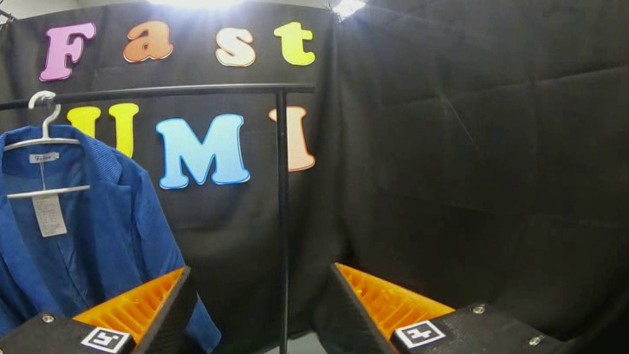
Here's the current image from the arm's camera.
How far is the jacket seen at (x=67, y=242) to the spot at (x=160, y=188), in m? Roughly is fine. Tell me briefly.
Approximately 0.63 metres.
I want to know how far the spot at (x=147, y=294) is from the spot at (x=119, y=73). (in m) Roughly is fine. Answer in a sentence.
My estimate is 1.20 metres.
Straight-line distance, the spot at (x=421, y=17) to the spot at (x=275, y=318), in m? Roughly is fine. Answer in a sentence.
It's about 1.60 metres.
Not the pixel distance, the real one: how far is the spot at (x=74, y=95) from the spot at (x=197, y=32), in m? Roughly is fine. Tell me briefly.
Around 0.88 metres.
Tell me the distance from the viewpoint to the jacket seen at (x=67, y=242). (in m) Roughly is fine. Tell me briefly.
0.34 metres from the camera.
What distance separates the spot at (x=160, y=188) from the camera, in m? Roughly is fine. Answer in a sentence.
The depth is 0.94 metres.
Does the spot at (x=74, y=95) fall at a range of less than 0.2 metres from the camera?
no
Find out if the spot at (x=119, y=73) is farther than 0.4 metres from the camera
yes
